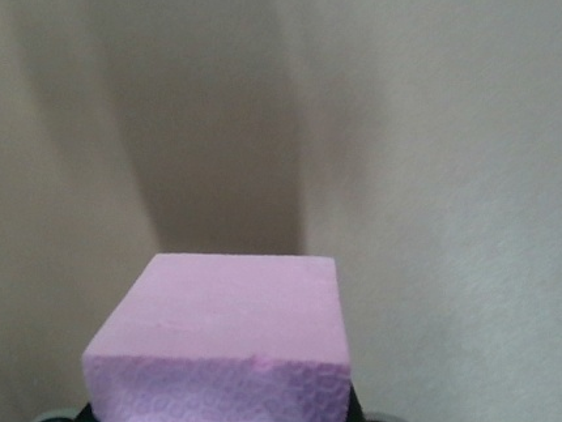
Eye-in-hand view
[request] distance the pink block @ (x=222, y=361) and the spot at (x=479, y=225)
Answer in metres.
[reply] 0.136 metres.
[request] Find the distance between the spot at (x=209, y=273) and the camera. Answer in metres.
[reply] 0.154 metres.
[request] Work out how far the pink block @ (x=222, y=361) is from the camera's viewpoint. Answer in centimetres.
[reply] 11.0 centimetres.
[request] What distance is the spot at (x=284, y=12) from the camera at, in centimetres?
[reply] 19.4 centimetres.
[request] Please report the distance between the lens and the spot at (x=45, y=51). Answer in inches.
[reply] 8.4 inches.
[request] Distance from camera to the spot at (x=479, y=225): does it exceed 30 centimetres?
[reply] Nope.
